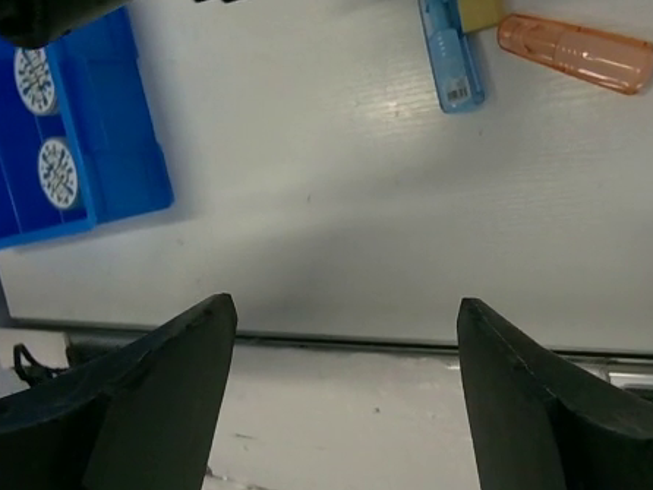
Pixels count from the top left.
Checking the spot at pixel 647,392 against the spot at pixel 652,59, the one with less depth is the spot at pixel 652,59.
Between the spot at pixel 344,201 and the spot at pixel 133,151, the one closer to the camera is the spot at pixel 344,201.
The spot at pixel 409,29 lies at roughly 357 mm from the camera.
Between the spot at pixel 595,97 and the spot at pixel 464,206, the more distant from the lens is the spot at pixel 464,206.
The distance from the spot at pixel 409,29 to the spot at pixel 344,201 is 127 mm.
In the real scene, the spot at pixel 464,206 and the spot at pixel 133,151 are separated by 299 mm, point to point.
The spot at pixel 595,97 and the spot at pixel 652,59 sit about 35 mm from each other.
